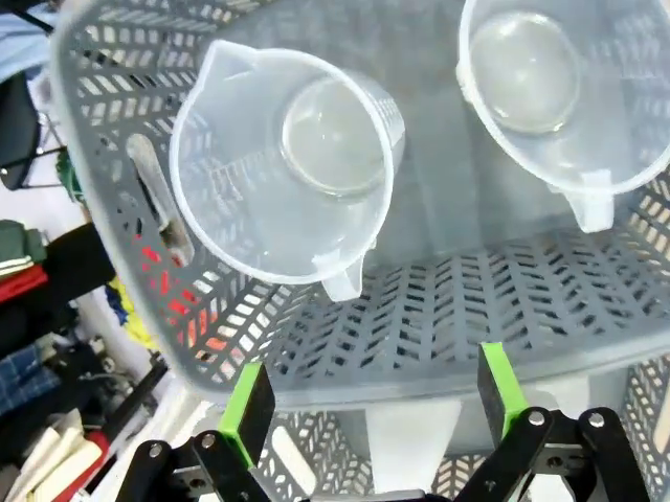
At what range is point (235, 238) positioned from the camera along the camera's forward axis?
17.5 cm

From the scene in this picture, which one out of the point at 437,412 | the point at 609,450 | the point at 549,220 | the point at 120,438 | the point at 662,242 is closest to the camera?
the point at 609,450

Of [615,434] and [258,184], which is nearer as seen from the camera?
[615,434]

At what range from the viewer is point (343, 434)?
14.31 inches

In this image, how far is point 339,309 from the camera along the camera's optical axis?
0.244 metres

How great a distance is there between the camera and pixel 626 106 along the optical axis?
0.590ft

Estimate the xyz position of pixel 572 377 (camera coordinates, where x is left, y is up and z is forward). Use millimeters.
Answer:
(-99, -51, 135)

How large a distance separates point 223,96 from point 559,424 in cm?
17.8

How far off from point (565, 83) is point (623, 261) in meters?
0.114

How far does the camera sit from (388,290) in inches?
9.50

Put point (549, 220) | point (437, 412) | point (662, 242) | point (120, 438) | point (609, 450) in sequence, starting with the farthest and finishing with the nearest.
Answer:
point (120, 438)
point (437, 412)
point (549, 220)
point (662, 242)
point (609, 450)

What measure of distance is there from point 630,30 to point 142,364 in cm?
232.0

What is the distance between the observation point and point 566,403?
23.1cm

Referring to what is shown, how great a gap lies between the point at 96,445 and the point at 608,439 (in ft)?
4.418

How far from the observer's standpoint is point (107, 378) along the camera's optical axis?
6.280ft

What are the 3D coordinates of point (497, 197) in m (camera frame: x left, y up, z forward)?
(-0.105, 0.039, 0.234)

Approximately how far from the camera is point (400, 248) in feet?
0.872

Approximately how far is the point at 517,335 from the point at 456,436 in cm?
22.4

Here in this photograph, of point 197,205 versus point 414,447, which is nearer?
point 197,205

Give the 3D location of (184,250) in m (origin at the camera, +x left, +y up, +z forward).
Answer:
(0.093, 0.004, 0.219)

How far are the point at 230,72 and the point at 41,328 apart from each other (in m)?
1.112

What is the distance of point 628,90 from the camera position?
0.556ft

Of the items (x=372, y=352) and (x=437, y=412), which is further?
(x=437, y=412)
